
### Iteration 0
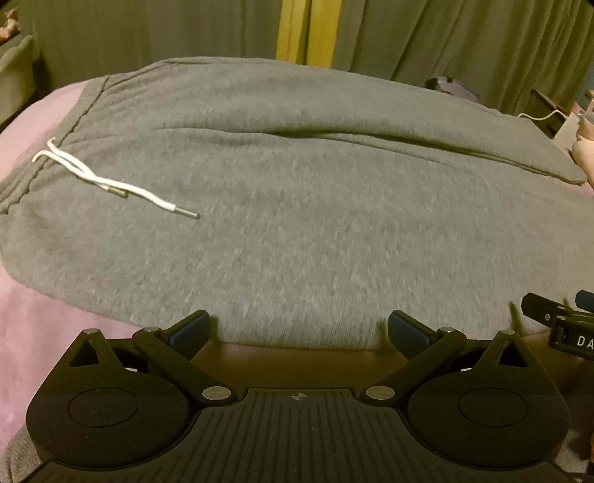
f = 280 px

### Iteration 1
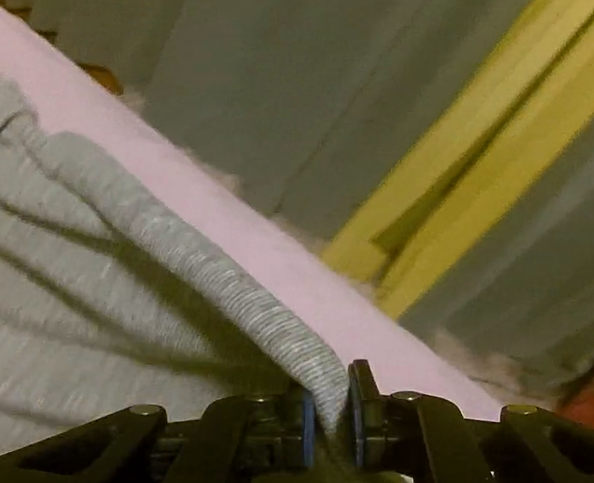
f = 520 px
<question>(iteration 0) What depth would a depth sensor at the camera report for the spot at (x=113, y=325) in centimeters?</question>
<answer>Maybe 14.5 centimeters.</answer>
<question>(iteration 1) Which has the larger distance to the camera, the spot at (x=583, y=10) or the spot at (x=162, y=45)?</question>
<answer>Probably the spot at (x=162, y=45).</answer>

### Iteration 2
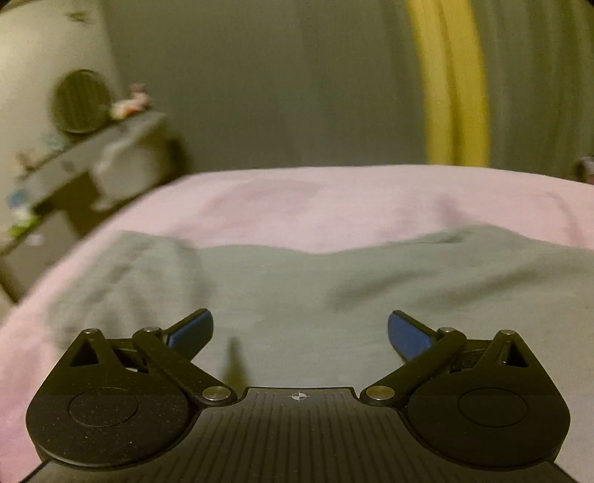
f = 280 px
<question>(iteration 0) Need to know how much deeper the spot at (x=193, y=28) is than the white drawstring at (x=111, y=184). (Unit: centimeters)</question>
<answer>About 64.5 centimeters.</answer>

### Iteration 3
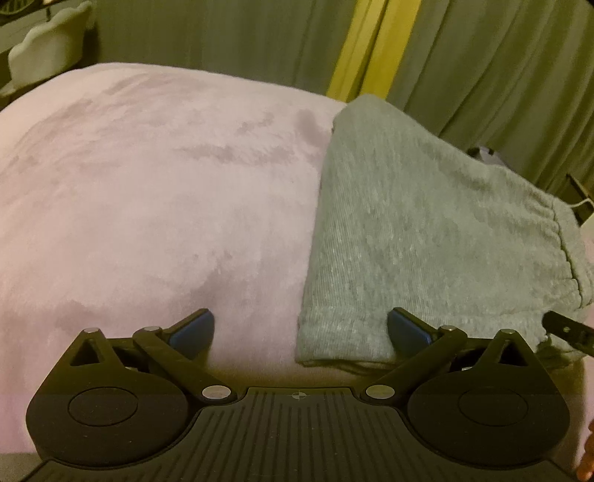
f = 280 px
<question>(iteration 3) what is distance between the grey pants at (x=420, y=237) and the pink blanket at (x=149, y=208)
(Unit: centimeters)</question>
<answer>Around 20.1 centimeters.</answer>
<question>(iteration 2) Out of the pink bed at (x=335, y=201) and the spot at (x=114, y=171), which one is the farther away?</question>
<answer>The more distant is the spot at (x=114, y=171).</answer>
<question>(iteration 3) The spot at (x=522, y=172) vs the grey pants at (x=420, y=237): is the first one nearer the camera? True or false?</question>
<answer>false</answer>
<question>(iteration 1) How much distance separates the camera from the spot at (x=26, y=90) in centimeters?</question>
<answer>It's 36.4 centimeters away.</answer>
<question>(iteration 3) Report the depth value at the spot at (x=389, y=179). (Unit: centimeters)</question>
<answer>About 20.1 centimeters from the camera.</answer>
